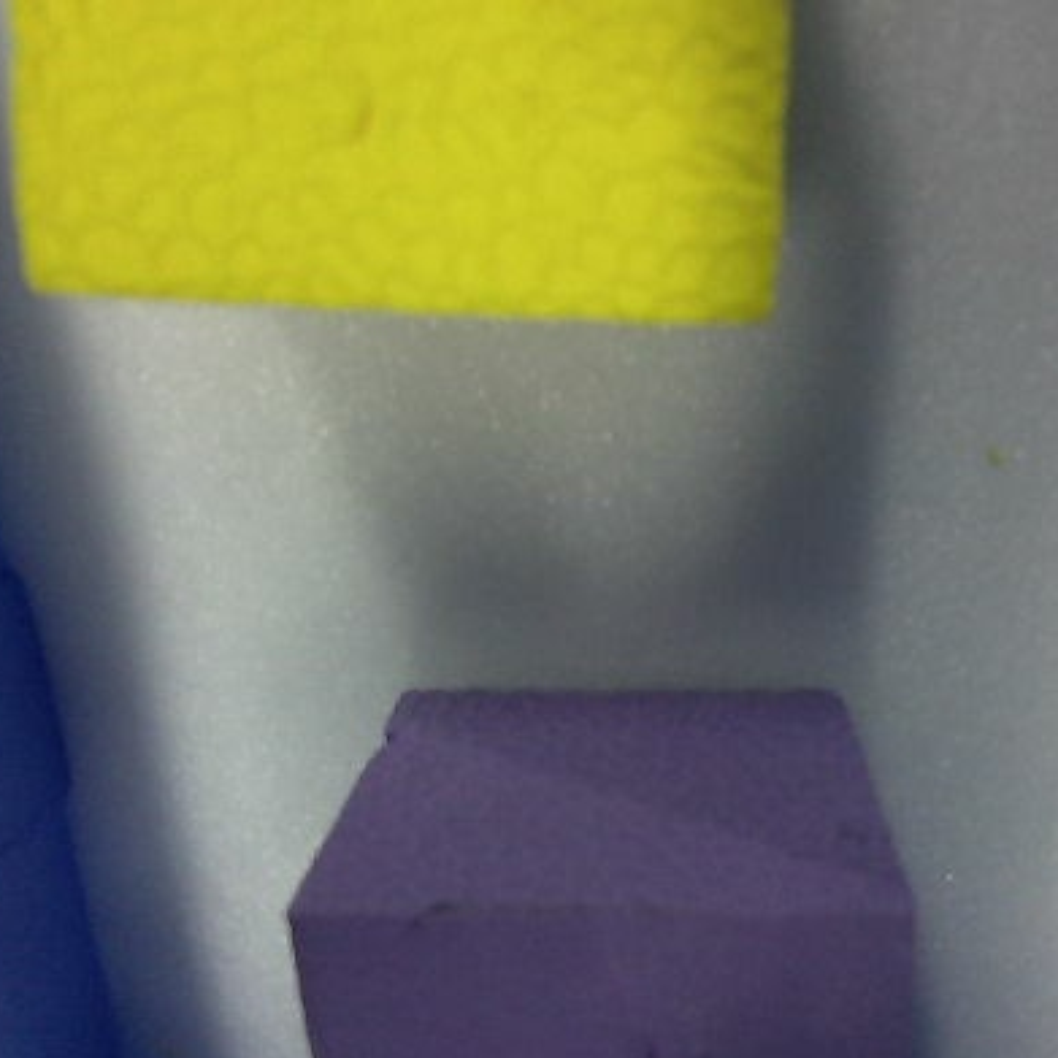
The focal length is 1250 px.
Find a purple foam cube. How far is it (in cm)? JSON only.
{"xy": [610, 989], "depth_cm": 12.6}
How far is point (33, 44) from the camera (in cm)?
9.4
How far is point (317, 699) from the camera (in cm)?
17.8
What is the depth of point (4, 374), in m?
0.16
